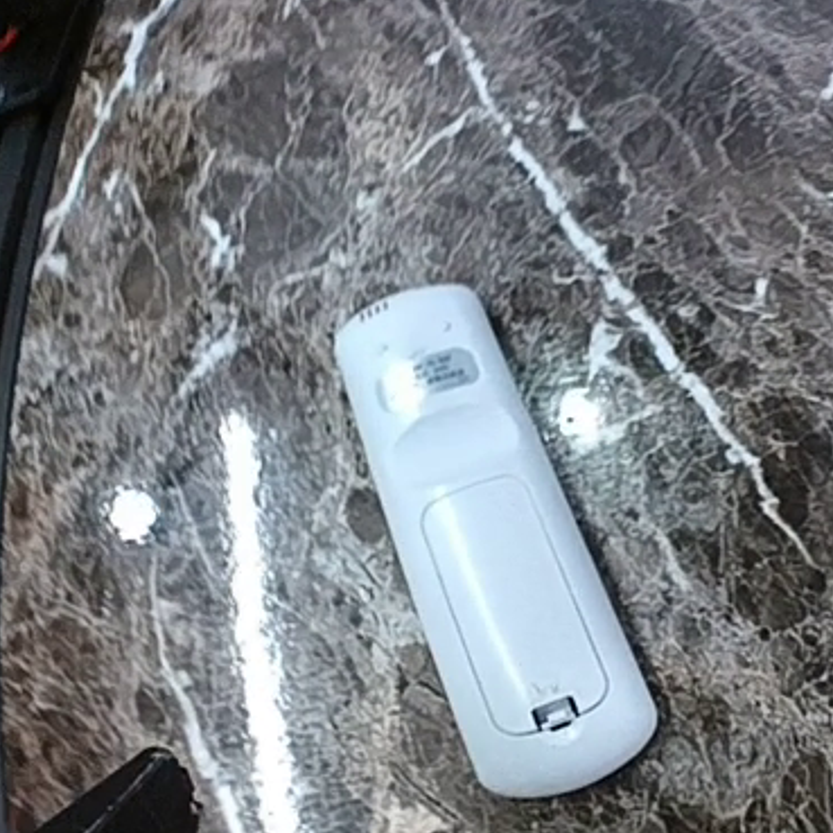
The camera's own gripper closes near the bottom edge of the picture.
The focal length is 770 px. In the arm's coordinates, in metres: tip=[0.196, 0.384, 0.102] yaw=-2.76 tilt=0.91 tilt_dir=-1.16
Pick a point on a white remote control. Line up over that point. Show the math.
White remote control: at (551, 705)
Spot straight below the gripper: (535, 793)
Gap right in the picture ≈ 0.004 m
Gap up in the picture ≈ 0.020 m
Picture right, in the arm's axes = (cos(yaw), sin(yaw)) = (cos(-2.76), sin(-2.76)) = (-0.928, -0.372)
Picture up, in the arm's axes = (-sin(yaw), cos(yaw)) = (0.372, -0.928)
Move = gap right · picture right + gap up · picture up = 0.004 · (-0.928, -0.372) + 0.020 · (0.372, -0.928) = (0.004, -0.020) m
Target = tip + move = (0.196, 0.384) + (0.004, -0.020) = (0.200, 0.364) m
Length of the move = √(0.004² + (-0.020)²) = 0.02040 m
Lined up before moving (within 0.02 m)? 0.02040 ≥ 0.02, so no
